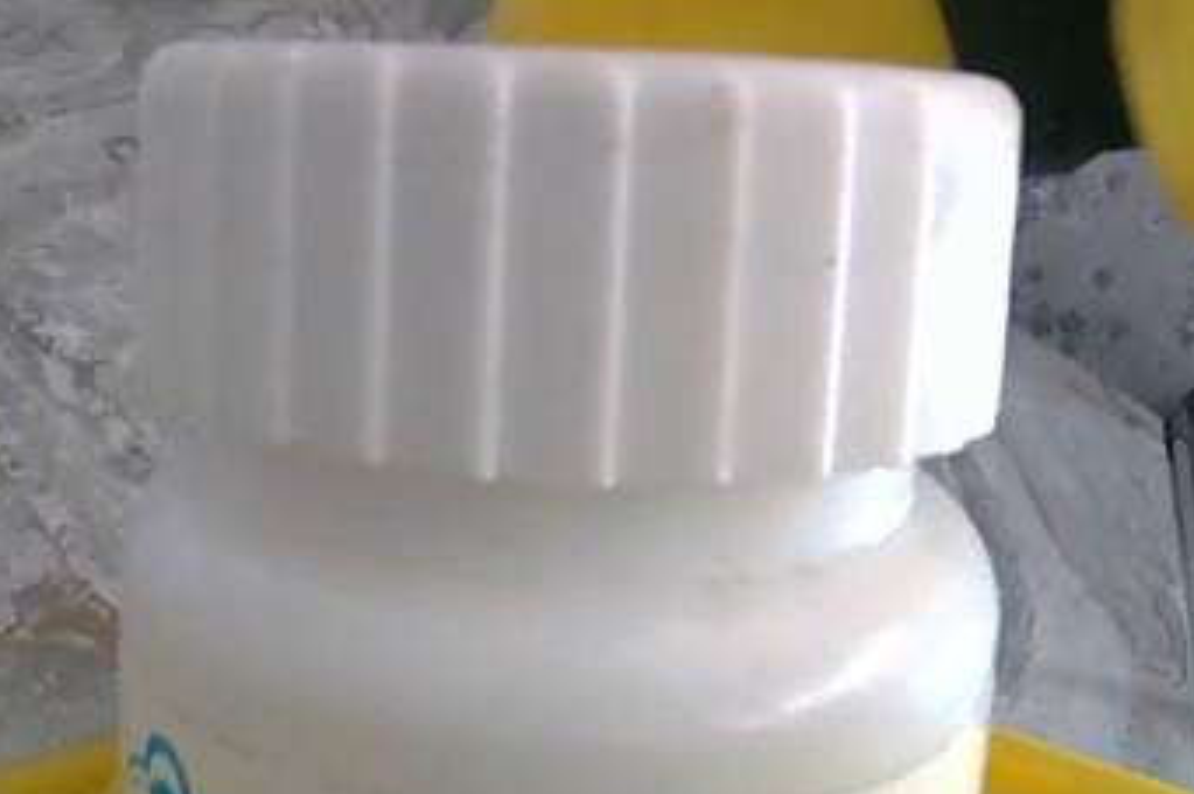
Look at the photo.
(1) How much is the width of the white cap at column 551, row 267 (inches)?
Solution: About 0.6 inches, judging by the image.
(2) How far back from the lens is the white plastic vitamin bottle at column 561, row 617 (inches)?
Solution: Around 2.1 inches.
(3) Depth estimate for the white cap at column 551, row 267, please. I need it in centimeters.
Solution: 5.0 centimeters.
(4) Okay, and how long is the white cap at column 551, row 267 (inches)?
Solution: Around 1.5 inches, longest side.
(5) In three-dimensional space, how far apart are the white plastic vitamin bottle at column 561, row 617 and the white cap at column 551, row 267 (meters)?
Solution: Roughly 0.014 meters in a straight line.
